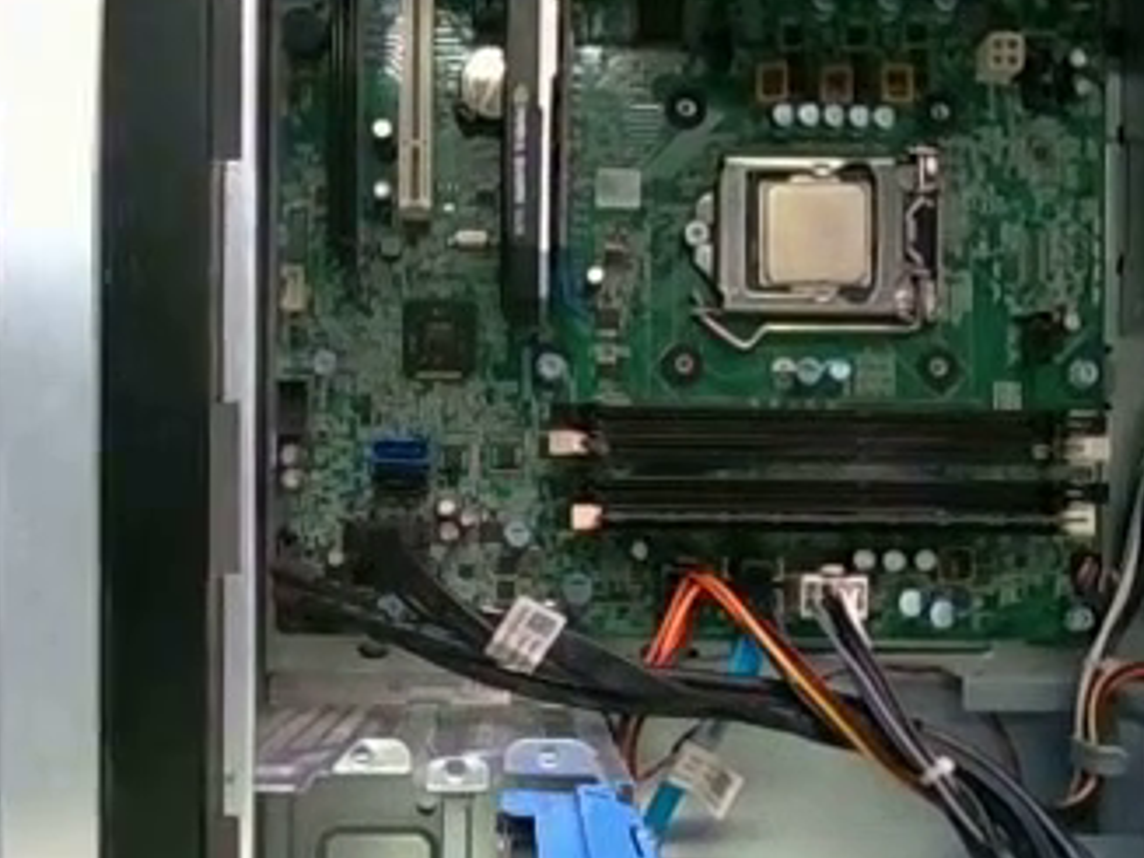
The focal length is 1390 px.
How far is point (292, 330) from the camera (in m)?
0.40
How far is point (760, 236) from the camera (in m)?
0.40
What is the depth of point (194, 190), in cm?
24.8
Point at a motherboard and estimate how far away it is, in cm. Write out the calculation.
Pixel: (694, 145)
Edge pixels: (278, 217), (1107, 227)
Span in the image = sqrt((1107 - 278)^2 + (227 - 217)^2) = 829 px
Actual span ≈ 24.3 cm
Depth = focal length * actual span / span in the image = 1390 * 24.3 / 829 = 40.7 cm
